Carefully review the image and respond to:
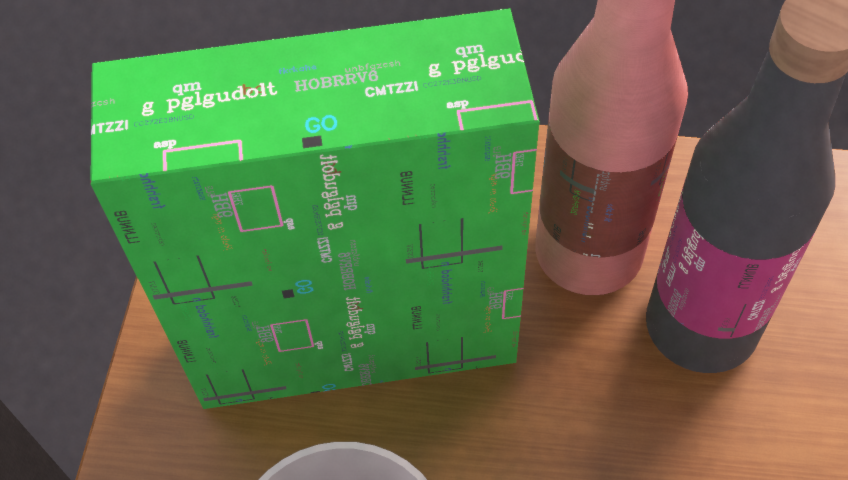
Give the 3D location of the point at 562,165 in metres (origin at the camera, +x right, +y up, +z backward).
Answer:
(0.064, 0.035, -0.518)

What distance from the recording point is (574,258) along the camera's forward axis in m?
0.57

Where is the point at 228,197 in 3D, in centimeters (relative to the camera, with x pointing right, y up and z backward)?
(-7.3, 1.6, -41.7)

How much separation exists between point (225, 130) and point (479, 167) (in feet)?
0.32

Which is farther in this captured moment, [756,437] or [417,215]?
[756,437]

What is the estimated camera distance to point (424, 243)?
46.6 centimetres

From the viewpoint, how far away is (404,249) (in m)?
0.47

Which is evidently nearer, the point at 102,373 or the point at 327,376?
the point at 327,376

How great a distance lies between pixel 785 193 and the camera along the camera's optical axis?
0.45m

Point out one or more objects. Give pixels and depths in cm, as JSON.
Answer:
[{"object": "box", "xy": [325, 202], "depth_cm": 42.9}]

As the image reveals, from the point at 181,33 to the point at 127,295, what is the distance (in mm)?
506

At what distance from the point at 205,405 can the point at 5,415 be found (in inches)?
29.49

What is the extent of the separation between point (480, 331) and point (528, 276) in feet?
0.25

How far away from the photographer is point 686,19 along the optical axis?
6.155ft

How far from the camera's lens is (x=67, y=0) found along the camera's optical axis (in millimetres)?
1940

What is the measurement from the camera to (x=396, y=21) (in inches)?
74.51

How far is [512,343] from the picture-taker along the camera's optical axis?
0.56 metres

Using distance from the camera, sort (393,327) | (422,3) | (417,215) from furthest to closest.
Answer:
(422,3) > (393,327) > (417,215)
